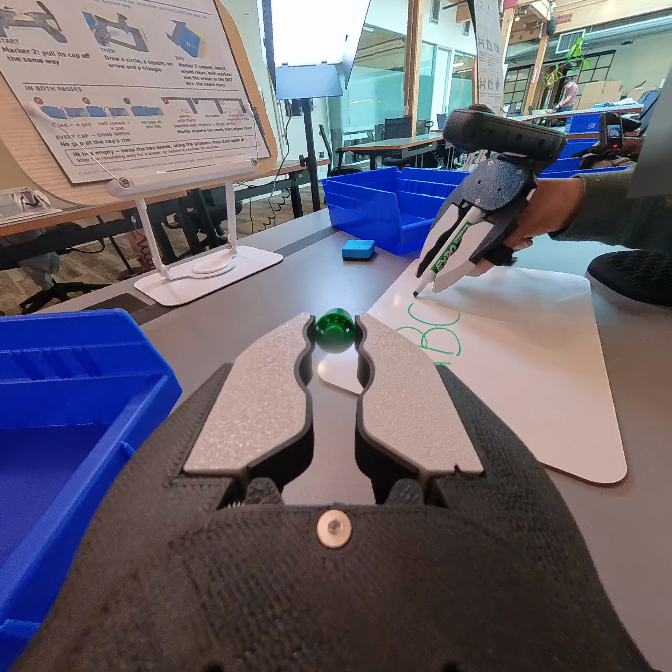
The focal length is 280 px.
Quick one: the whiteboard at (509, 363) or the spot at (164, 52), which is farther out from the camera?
The spot at (164, 52).
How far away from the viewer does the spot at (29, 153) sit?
Around 29.0 centimetres.
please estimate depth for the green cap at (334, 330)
Around 12.0 centimetres.
